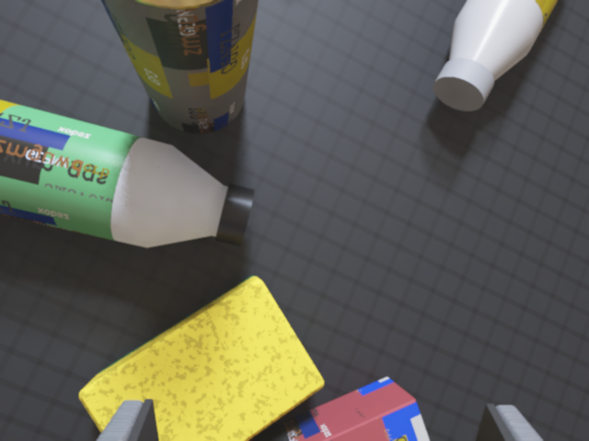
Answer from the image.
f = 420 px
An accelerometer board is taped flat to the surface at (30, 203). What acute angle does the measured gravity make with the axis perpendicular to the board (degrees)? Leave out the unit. 43
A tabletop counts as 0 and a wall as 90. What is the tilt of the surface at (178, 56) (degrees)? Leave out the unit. 90
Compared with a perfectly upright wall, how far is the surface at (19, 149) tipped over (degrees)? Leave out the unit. 83
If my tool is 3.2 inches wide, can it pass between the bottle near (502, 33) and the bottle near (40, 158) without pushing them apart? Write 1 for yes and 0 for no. 1
